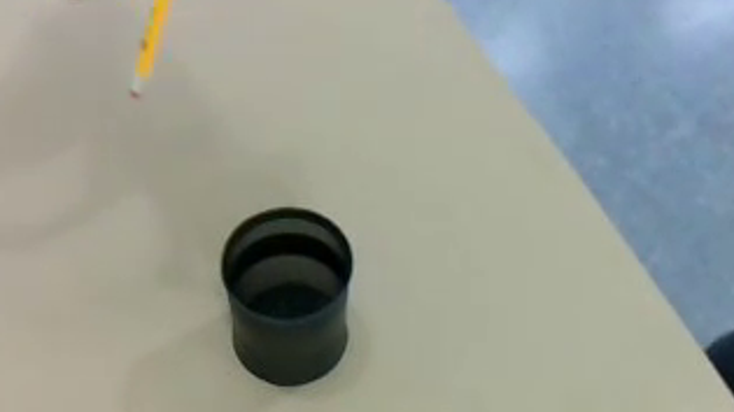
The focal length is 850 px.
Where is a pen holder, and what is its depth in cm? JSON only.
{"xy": [287, 259], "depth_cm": 56.7}
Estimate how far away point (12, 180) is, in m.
0.641
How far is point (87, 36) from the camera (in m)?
0.722
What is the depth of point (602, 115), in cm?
202.2
